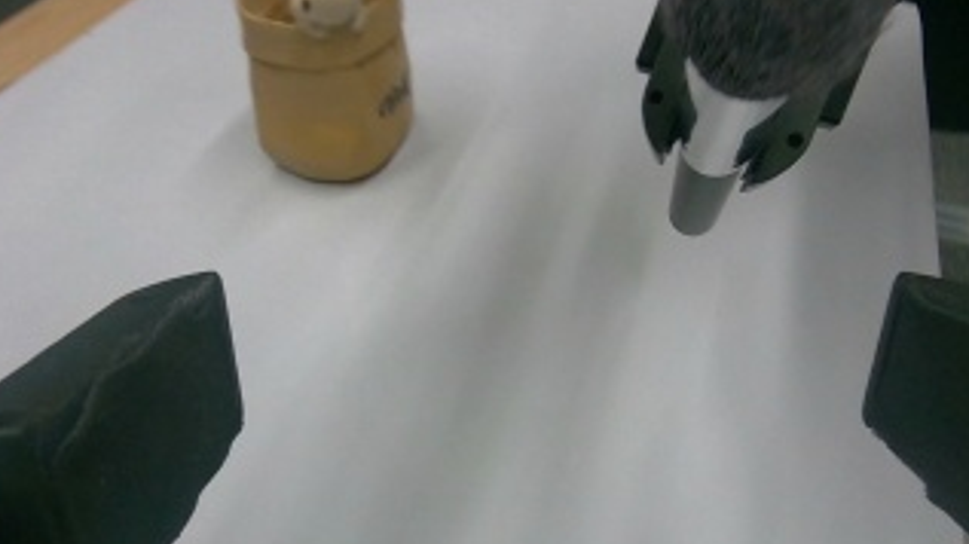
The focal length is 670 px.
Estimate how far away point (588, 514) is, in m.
0.223
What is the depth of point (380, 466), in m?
0.235
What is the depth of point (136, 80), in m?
0.386
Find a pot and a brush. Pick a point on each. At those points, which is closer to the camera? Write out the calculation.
Pot: at (322, 74), depth ~ 28.3 cm
Brush: at (735, 62), depth ~ 14.2 cm
Comparison: 14.2 < 28.3
Answer: brush
